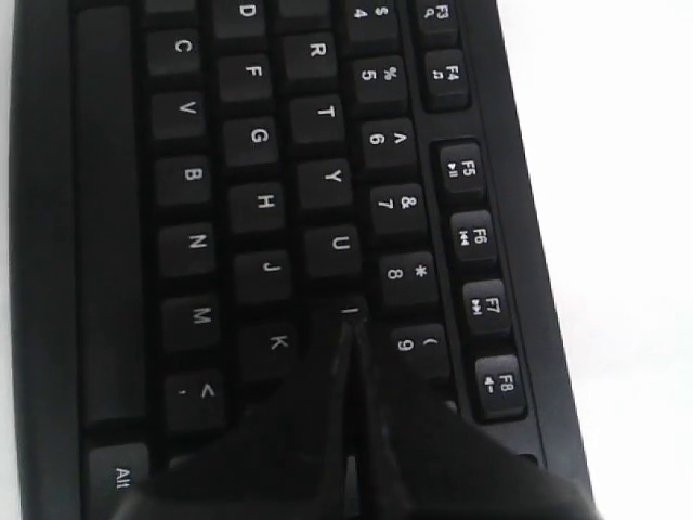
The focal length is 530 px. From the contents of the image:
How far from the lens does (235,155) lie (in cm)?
14.5

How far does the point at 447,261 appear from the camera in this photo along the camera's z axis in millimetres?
143

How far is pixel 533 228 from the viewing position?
14.7 centimetres

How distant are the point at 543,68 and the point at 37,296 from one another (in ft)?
0.539

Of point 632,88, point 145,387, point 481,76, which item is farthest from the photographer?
point 632,88

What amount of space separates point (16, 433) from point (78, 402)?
2.1 cm

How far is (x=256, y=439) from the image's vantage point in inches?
2.75

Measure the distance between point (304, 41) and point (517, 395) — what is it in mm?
112

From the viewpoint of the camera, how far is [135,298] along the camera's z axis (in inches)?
5.43

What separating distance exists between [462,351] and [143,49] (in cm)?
12.1

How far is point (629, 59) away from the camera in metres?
0.179

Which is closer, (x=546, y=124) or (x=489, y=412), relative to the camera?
(x=489, y=412)

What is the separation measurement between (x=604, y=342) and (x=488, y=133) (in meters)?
0.073

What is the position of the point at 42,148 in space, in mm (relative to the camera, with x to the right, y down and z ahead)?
(-84, -25, 149)

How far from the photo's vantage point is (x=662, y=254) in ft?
0.558

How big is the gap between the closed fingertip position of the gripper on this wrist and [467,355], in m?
0.036

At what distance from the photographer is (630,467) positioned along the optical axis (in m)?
0.158

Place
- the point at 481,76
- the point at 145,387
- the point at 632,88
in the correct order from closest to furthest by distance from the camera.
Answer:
1. the point at 145,387
2. the point at 481,76
3. the point at 632,88

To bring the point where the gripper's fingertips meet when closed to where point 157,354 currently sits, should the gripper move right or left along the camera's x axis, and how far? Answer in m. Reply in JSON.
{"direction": "left", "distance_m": 0.049}

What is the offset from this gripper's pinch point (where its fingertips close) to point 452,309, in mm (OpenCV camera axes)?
(27, -15, 21)

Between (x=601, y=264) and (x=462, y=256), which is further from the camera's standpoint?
(x=601, y=264)

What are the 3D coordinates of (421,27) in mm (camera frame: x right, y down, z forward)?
(22, -60, 154)

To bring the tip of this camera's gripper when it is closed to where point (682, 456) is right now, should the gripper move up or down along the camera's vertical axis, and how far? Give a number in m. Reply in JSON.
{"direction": "down", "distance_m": 0.031}

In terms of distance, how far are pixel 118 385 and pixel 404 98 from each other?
10.7cm

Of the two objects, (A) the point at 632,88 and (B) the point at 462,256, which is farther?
(A) the point at 632,88

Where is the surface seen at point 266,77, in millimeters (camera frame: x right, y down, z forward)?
(-22, -45, 150)

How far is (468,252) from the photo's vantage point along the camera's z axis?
0.141 metres
